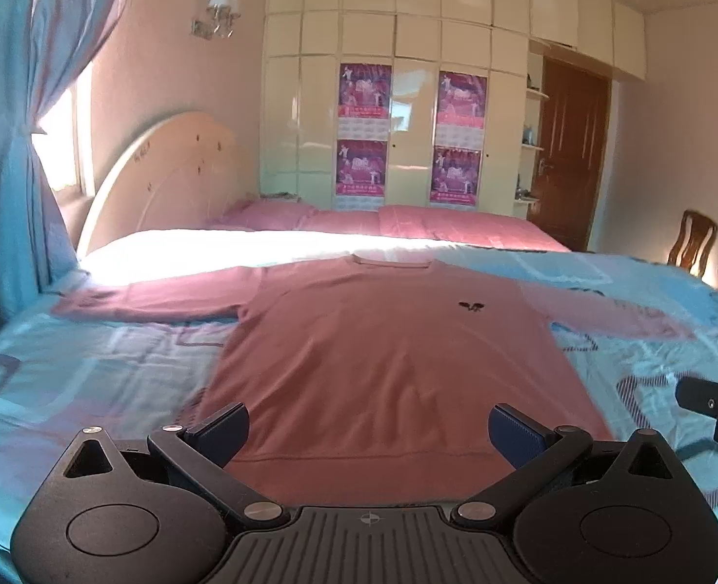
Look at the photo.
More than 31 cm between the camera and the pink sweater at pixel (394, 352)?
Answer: yep
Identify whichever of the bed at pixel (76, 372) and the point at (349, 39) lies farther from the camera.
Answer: The more distant is the point at (349, 39).
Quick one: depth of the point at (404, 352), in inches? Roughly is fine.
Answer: 20 in or so.
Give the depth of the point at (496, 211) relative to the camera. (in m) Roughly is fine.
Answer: It's roughly 3.00 m from the lens.
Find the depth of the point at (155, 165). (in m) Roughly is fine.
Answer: 1.26 m.
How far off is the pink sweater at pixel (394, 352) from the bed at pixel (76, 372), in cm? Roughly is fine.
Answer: I'd say 48 cm.
